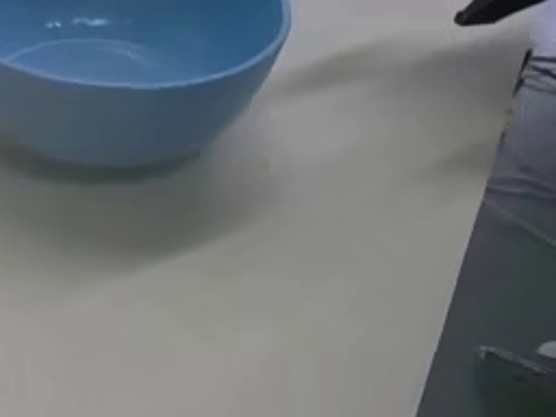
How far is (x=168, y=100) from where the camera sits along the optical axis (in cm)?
29.7

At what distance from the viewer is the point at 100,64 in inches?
14.58

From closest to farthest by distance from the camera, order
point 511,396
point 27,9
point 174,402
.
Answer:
1. point 511,396
2. point 174,402
3. point 27,9

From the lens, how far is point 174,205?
1.062 feet

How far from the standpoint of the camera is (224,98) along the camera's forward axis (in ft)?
1.03

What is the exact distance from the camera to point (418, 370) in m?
0.29

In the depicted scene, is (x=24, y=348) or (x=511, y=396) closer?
(x=511, y=396)

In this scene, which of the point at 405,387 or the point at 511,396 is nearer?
the point at 511,396

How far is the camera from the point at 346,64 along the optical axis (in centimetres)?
42.9

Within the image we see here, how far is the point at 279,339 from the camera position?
11.13 inches

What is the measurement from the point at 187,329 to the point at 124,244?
44 millimetres

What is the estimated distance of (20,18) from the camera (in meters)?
0.36

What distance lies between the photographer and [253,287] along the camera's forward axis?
29.9cm

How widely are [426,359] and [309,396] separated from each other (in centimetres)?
4.7

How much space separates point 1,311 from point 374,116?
198 mm

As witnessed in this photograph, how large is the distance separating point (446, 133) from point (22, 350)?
218 mm

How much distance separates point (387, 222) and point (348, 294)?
4.5cm

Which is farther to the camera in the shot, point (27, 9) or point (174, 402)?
point (27, 9)

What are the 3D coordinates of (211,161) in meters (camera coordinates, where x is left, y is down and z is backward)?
(0.027, -0.018, -0.348)

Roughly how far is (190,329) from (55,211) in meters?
0.07

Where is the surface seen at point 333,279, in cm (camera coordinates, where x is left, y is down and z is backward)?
(-1.9, 2.6, -31.2)

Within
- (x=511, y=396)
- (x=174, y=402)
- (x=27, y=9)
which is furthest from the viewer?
(x=27, y=9)

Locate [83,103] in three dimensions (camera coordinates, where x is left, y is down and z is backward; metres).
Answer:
(0.066, -0.035, -0.288)
